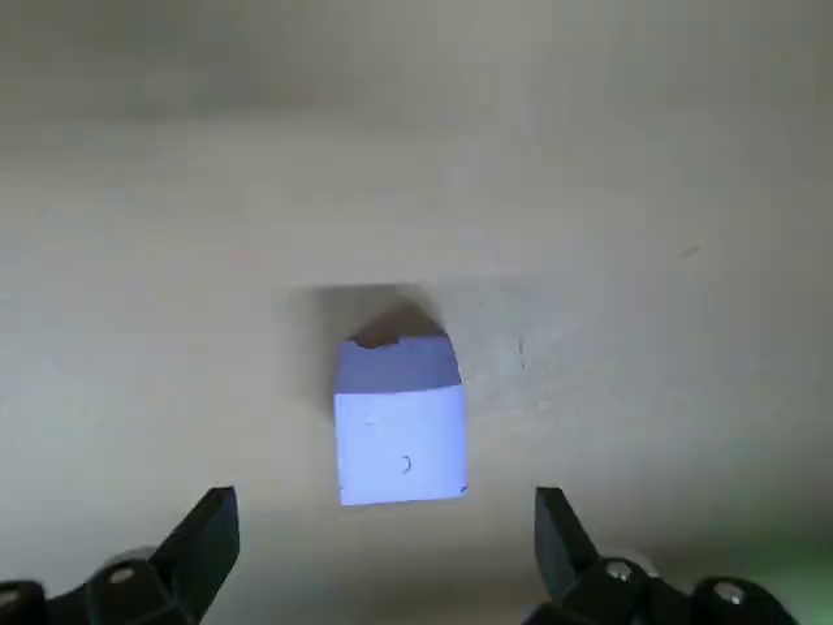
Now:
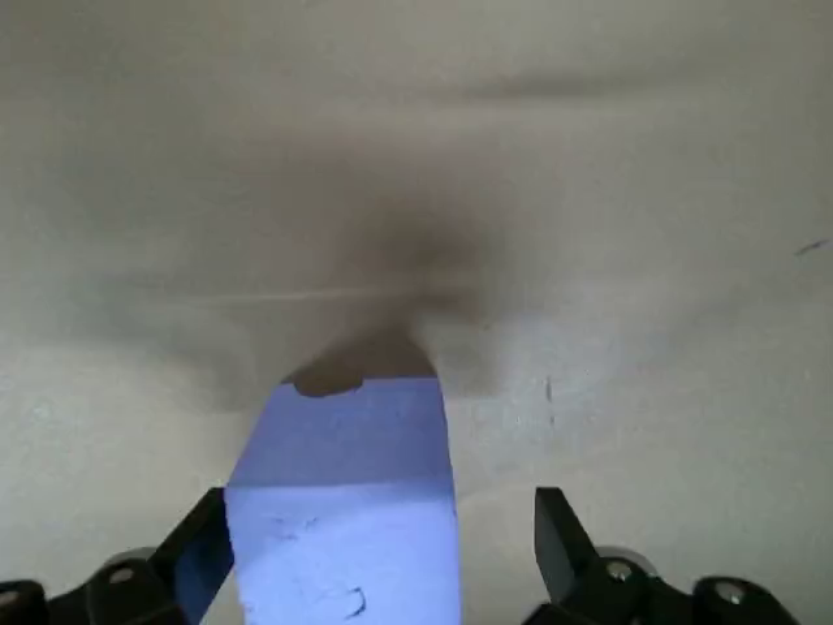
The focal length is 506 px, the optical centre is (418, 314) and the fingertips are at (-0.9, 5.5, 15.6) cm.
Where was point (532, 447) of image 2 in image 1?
[511, 383]
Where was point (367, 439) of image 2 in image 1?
[411, 371]
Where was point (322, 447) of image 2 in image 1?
[384, 375]
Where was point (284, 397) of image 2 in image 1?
[350, 349]
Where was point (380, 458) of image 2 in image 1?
[421, 380]
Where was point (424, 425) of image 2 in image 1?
[445, 363]
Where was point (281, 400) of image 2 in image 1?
[349, 351]
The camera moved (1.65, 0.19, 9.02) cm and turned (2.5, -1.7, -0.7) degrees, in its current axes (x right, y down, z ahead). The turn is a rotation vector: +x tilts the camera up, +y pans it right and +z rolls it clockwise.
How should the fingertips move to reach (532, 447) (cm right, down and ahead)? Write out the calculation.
Match in image 1: (511, 383)
Lens distortion: small
Without the rotation = (511, 383) rotated by (-2.5, 1.7, 0.7) degrees = (526, 407)
Parallax in y = 407 − 447 = -40 px
Pixels from centre = 407 − 314 = 93 px
Depth = (focal length × move down − pixels from centre × move ahead) / parallax = (506 × 0.19 − 93 × 9.02) / (-40) = (96.14 − 838.86) / (-40) = -742.72 / (-40) = 18.6 cm
Right of the camera = (x − centre x) × depth / focal length = (532 − 418) × 18.6 / 506 = 4.2 cm
Down from the camera = (y − centre y) × depth / focal length = (447 − 314) × 18.6 / 506 = 4.9 cm
From the fingertips = (right, down, depth) − fingertips = (4.2, 4.9, 18.6) − (-0.9, 5.5, 15.6) = (5.1, -0.6, 3.0) cm
Between the fingers? no
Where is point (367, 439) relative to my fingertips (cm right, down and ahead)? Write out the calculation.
Match in image 1: (411, 371)
Lens distortion: small
Without the rotation = (411, 371) rotated by (-2.5, 1.7, 0.7) degrees = (425, 393)
Parallax in x = 425 − 367 = 58 px
Pixels from centre = 425 − 418 = 7 px
Depth = (focal length × move right − pixels from centre × move ahead) / parallax = (506 × 1.65 − 7 × 9.02) / 58 = (834.9 − 63.14) / 58 = 771.76 / 58 = 13.3 cm
Right of the camera = (x − centre x) × depth / focal length = (367 − 418) × 13.3 / 506 = -1.3 cm
Down from the camera = (y − centre y) × depth / focal length = (439 − 314) × 13.3 / 506 = 3.3 cm
From the fingertips = (right, down, depth) − fingertips = (-1.3, 3.3, 13.3) − (-0.9, 5.5, 15.6) = (-0.4, -2.2, -2.3) cm
Between the fingers? no
